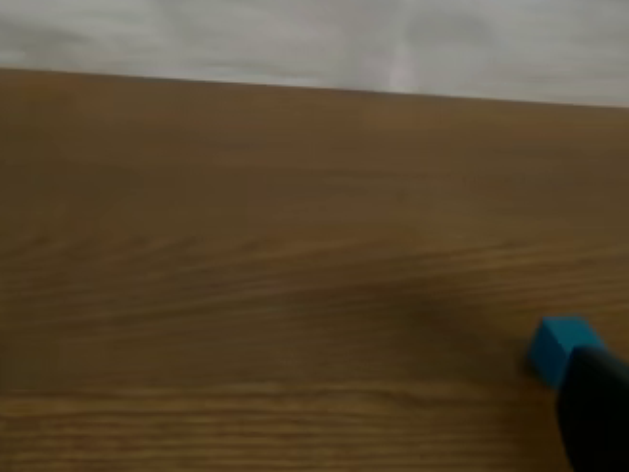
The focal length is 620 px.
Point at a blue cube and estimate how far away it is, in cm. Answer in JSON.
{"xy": [549, 354], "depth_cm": 33.9}
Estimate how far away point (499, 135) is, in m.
0.622
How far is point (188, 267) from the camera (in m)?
0.389
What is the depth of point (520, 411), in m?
0.321
